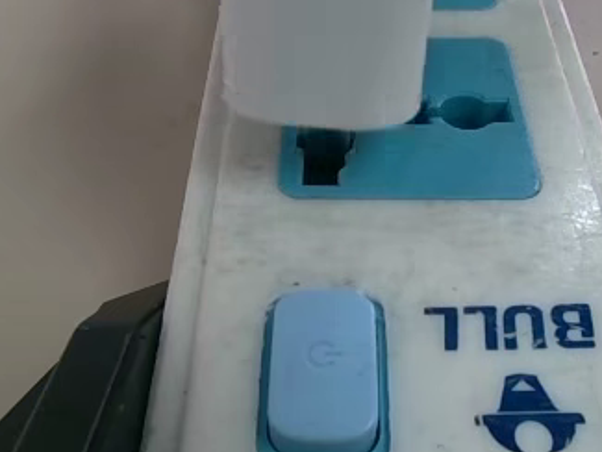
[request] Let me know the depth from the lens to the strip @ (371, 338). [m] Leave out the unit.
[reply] 0.076
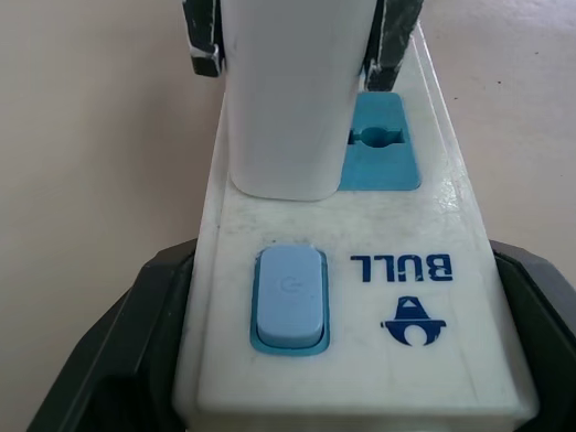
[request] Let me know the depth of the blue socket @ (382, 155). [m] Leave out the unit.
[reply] 0.101
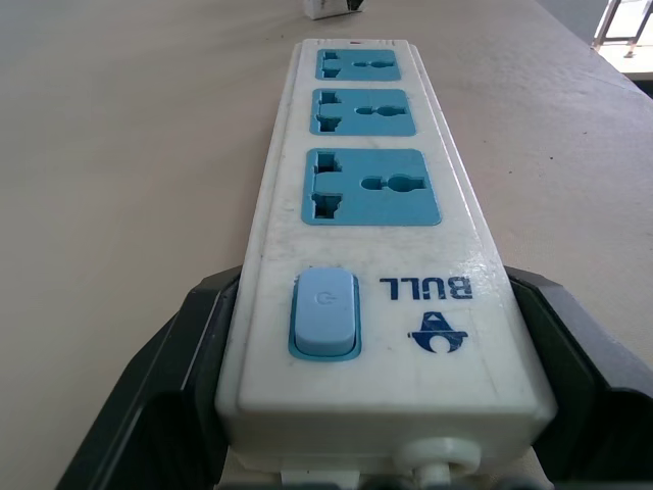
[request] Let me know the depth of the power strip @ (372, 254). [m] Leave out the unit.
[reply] 0.087
